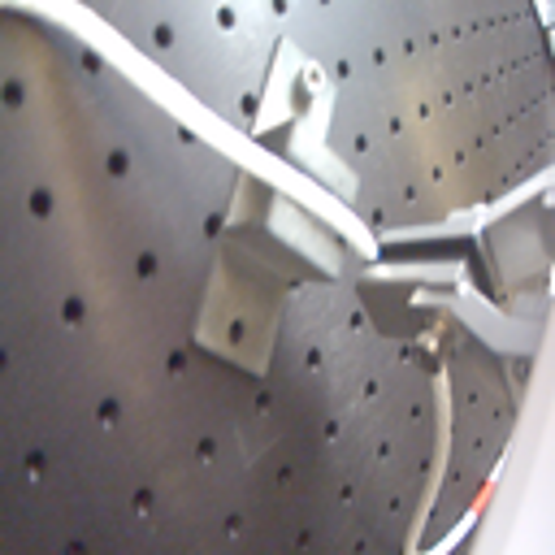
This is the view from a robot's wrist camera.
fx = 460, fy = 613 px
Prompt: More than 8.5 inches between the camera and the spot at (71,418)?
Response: No

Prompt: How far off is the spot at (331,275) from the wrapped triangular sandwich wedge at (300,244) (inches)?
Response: I can't spot any wrapped triangular sandwich wedge.

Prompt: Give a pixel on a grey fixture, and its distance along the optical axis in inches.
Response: (257,227), 5.0 inches

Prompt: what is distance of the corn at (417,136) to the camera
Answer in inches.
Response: I can't spot any corn.

